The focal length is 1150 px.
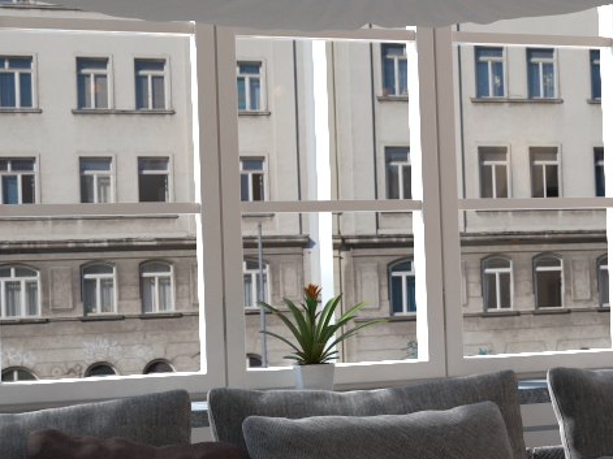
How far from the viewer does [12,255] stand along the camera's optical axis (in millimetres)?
58259

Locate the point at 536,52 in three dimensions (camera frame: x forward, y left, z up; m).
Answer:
(52.82, -10.65, 8.17)

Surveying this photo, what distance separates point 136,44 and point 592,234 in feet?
80.1

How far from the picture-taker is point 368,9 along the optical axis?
54.1 inches

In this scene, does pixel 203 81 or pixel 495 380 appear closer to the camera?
pixel 495 380

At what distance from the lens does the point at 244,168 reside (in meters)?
57.7

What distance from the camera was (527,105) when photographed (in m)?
52.8

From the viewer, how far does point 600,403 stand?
2.98 metres

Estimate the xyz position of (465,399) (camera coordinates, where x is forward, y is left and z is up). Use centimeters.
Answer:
(293, -41, -44)

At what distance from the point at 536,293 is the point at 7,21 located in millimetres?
50196

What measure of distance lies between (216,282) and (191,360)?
5444 cm

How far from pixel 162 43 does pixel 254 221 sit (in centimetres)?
1003

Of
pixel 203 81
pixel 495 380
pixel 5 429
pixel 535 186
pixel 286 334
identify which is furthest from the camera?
pixel 286 334

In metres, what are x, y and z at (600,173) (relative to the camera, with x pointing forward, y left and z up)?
(51.70, -13.38, 2.55)

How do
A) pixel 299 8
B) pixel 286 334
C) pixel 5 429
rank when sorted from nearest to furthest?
pixel 299 8, pixel 5 429, pixel 286 334

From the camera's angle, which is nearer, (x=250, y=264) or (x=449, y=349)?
(x=449, y=349)

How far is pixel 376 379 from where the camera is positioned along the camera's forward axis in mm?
3497

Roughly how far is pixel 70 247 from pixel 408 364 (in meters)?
56.0

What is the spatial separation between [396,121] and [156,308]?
15.1m

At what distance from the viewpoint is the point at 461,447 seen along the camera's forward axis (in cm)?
272

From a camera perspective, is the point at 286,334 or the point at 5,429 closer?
the point at 5,429

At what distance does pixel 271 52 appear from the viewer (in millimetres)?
57687

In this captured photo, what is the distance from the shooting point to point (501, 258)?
52.7m
